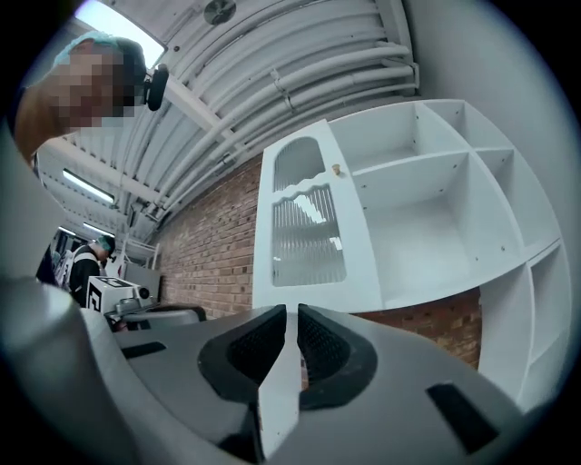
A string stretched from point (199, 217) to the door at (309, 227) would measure 1533mm.
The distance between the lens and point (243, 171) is 1245mm.
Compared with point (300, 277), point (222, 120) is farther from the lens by 543mm.
